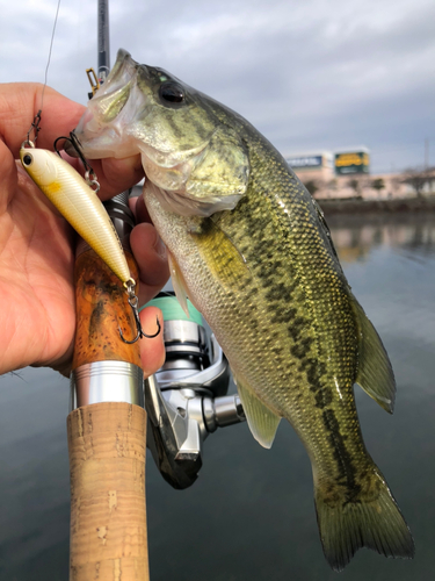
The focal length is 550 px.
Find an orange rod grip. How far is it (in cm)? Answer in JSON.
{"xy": [102, 313], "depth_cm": 22.4}
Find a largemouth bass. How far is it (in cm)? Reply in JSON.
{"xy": [261, 288], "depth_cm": 23.4}
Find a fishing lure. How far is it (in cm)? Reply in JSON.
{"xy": [82, 213], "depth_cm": 20.9}
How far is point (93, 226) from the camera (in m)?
0.210
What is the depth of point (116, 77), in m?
0.219
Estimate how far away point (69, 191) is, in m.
0.207
